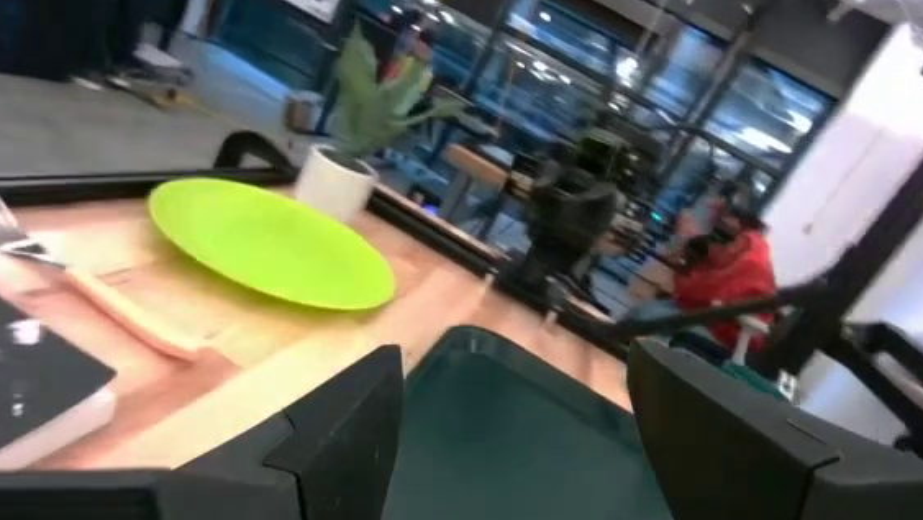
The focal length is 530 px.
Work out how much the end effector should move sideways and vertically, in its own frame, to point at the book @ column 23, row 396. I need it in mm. 220mm to the left, 85mm down
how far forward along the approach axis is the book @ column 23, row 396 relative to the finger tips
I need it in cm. 11.7cm
